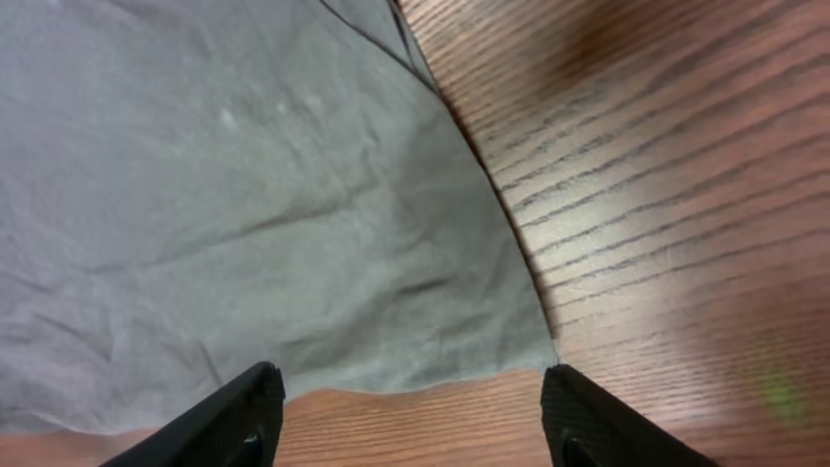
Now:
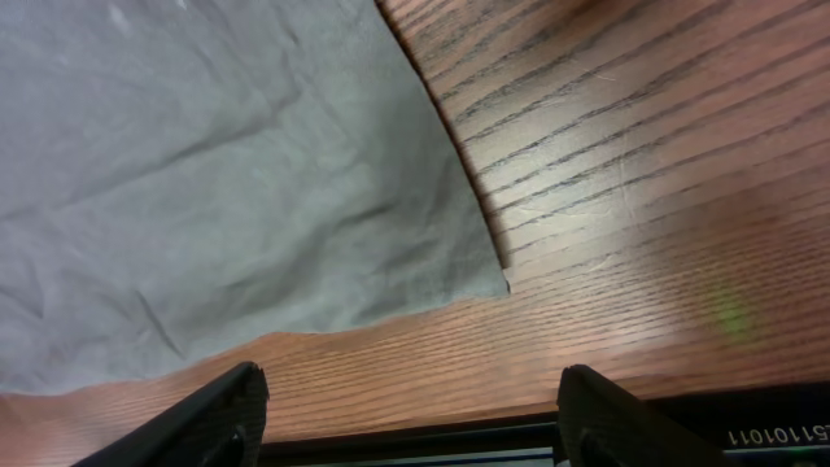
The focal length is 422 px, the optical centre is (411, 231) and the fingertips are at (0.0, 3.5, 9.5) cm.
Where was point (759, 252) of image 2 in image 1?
[808, 340]
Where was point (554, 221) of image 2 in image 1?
[602, 300]
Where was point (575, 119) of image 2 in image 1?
[624, 213]
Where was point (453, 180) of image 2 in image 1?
[510, 260]
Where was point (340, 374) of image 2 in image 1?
[380, 431]
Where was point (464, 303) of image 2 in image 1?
[511, 371]
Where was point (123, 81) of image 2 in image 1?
[220, 166]
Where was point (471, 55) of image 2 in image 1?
[531, 155]
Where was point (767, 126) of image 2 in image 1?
[808, 228]
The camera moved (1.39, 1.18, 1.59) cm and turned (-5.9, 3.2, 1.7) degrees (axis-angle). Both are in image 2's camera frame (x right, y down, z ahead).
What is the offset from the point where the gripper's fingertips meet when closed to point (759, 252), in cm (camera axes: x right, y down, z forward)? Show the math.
Same point in image 1: (808, 340)
Lens distortion: small
With the camera's turn undone = (808, 340) rotated by (5.9, -3.2, -1.7) degrees = (761, 280)
Parallax in y = 280 - 252 = 28 px
Pixels from centre = 280 - 231 = 49 px
Depth = (focal length · move down - pixels from centre · move ahead) / parallax = (422 · 1.18 - 49 · 1.59) / 28 = (497.96 - 77.91) / 28 = 420.05 / 28 = 15.0 cm
Right of the camera = (x - centre x) · depth / focal length = (759 - 411) · 15.0 / 422 = 12.4 cm
Down from the camera = (y - centre y) · depth / focal length = (252 - 231) · 15.0 / 422 = 0.7 cm
Offset = (right, down, depth) - fingertips = (12.4, 0.7, 15.0) - (0.0, 3.5, 9.5) = (12.4, -2.8, 5.5) cm
Between the fingers? no
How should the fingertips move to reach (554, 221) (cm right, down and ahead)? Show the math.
Same point in image 1: (602, 300)
Lens distortion: small
With the camera's turn undone = (602, 300) rotated by (5.9, -3.2, -1.7) degrees = (574, 250)
Parallax in y = 250 - 221 = 29 px
Pixels from centre = 250 - 231 = 19 px
Depth = (focal length · move down - pixels from centre · move ahead) / parallax = (422 · 1.18 - 19 · 1.59) / 29 = (497.96 - 30.21) / 29 = 467.75 / 29 = 16.1 cm
Right of the camera = (x - centre x) · depth / focal length = (554 - 411) · 16.1 / 422 = 5.5 cm
Down from the camera = (y - centre y) · depth / focal length = (221 - 231) · 16.1 / 422 = -0.4 cm
Offset = (right, down, depth) - fingertips = (5.5, -0.4, 16.1) - (0.0, 3.5, 9.5) = (5.5, -3.9, 6.6) cm
Between the fingers? no
